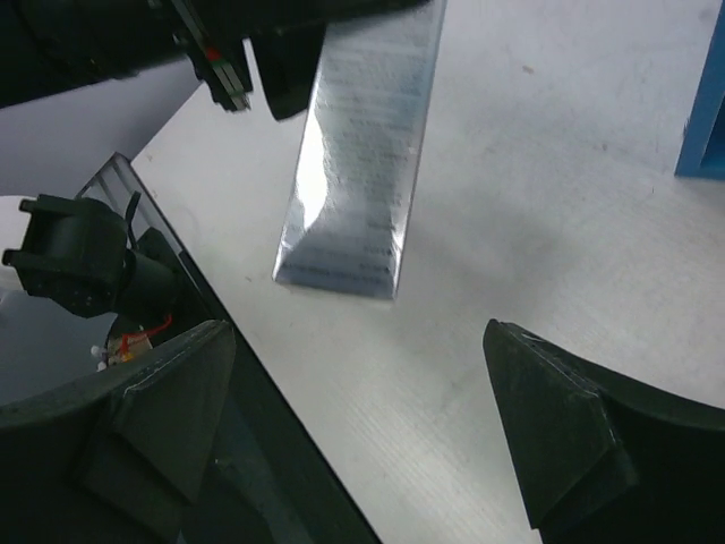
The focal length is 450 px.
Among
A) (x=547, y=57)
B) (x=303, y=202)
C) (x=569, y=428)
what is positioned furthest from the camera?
(x=547, y=57)

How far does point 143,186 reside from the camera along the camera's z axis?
58.7cm

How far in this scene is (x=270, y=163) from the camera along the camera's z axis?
0.489m

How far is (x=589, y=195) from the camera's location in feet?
1.047

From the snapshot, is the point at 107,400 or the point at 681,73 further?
the point at 681,73

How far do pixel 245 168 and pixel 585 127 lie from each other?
0.345 metres

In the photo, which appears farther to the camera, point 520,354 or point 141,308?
point 141,308

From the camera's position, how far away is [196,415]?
0.400 ft

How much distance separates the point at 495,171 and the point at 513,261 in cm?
8.1

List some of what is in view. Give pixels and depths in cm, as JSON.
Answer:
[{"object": "box", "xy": [363, 159], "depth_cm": 16.6}]

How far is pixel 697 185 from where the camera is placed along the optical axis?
290 mm

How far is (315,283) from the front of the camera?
0.159 metres

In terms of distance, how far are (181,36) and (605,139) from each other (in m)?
0.297

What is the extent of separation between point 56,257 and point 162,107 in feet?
1.288

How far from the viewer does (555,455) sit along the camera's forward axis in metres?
0.100

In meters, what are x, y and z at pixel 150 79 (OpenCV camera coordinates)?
(-0.295, -0.268, 0.621)

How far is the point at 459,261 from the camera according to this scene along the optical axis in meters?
0.345

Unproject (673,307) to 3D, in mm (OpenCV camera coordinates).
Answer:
(192, 23, 270)
